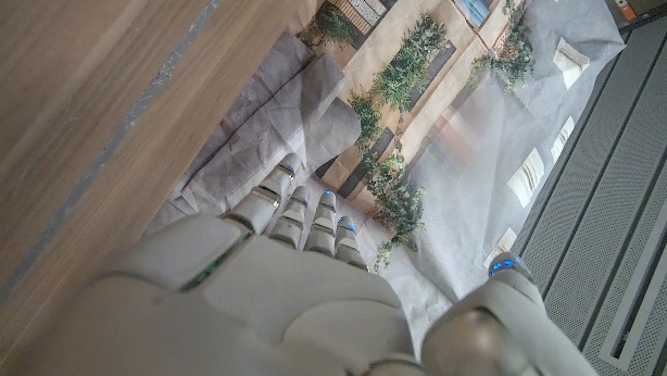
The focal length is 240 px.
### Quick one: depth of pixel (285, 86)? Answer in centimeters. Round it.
56cm.

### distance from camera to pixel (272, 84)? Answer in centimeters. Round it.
55cm.

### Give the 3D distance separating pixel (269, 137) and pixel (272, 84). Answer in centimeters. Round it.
11cm.

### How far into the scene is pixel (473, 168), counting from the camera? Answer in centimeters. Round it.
66cm.

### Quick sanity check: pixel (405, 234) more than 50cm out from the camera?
Yes.

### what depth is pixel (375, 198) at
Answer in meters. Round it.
0.61m.

